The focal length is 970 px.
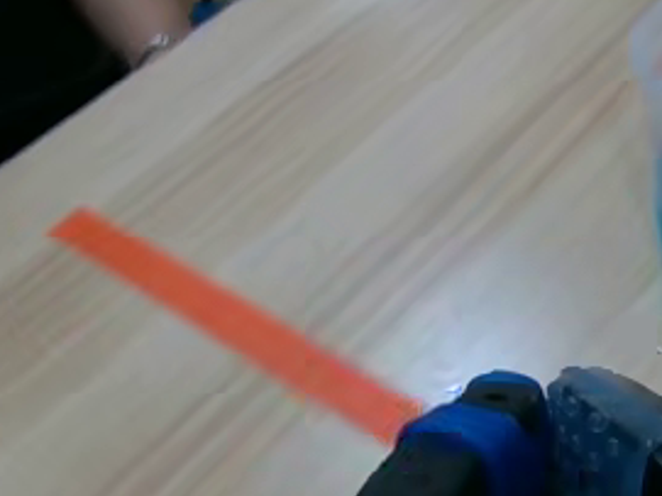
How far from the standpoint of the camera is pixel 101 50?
76.3cm

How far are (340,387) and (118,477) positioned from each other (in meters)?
0.082

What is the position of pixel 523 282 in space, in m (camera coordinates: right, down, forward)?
(0.072, 0.013, 0.355)

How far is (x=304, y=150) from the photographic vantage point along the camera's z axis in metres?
0.446

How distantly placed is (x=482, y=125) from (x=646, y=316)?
13.4 centimetres

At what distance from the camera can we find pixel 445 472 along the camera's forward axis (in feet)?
0.314

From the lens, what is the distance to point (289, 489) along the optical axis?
31.5cm

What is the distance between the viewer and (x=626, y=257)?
0.351 metres

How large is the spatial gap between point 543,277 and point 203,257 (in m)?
0.142

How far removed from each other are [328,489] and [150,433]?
0.074 meters

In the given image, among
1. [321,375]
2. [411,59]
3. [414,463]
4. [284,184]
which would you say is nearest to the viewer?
[414,463]

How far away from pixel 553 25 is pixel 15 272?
271 mm

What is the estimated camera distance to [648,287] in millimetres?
337

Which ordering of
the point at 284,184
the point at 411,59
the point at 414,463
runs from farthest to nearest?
the point at 411,59
the point at 284,184
the point at 414,463

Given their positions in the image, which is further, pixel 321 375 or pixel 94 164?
pixel 94 164

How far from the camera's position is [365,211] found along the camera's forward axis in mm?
407

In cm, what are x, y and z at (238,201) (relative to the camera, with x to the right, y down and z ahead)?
(-3.9, -1.9, 43.1)

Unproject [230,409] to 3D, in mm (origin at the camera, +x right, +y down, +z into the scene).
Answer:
(-35, 58, 346)

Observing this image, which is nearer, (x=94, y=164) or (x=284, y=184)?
(x=284, y=184)

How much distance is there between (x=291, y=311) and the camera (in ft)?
1.229

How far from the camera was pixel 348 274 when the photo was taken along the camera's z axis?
1.253 ft

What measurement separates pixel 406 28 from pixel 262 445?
25.3 centimetres

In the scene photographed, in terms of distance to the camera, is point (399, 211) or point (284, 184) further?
point (284, 184)
